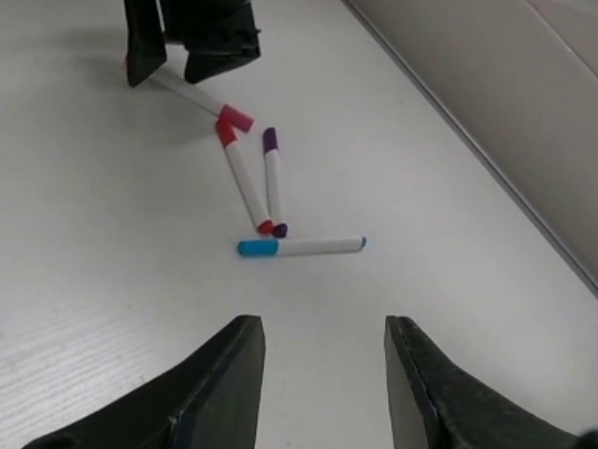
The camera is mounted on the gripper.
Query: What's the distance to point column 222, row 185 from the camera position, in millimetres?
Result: Roughly 512 millimetres from the viewpoint.
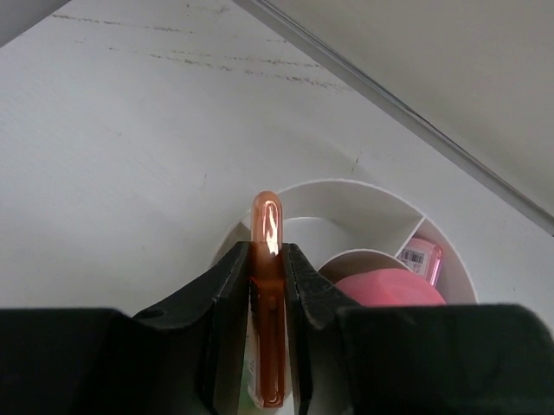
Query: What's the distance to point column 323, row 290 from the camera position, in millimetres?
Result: Roughly 90 millimetres from the viewpoint.
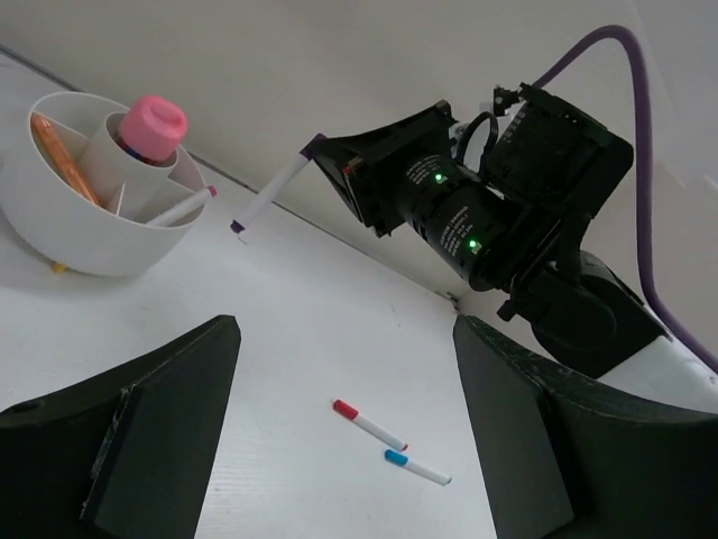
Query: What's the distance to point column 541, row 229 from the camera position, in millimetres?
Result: Roughly 264 millimetres from the viewpoint.
